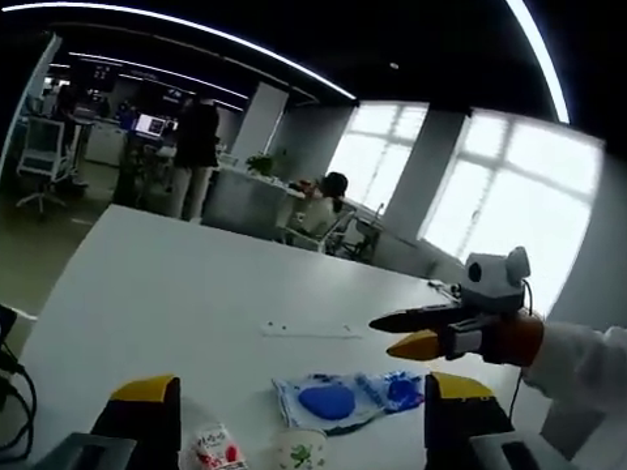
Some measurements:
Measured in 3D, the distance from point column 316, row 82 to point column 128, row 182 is 3.8 m.
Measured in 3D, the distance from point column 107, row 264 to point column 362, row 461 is 0.6 m.
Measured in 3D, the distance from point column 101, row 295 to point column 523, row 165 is 3.2 m.
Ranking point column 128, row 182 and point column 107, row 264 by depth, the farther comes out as point column 128, row 182.
